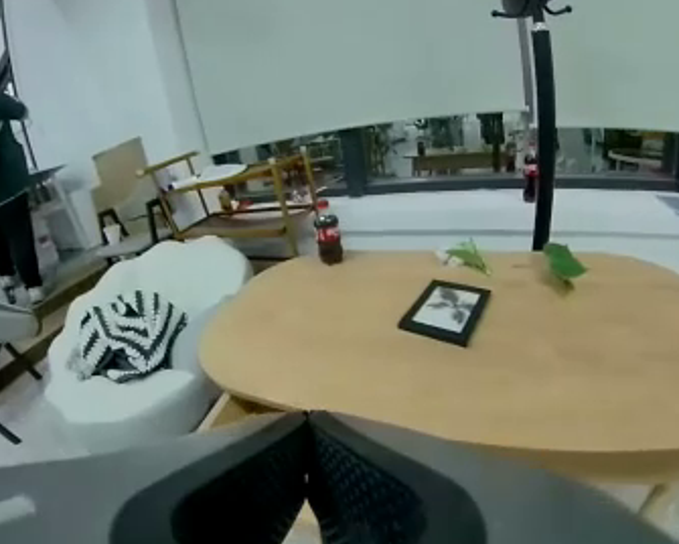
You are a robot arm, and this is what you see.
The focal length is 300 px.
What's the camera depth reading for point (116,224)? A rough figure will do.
5 ft

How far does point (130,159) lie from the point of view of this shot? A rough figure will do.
6 ft

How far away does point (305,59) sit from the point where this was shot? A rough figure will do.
4 ft

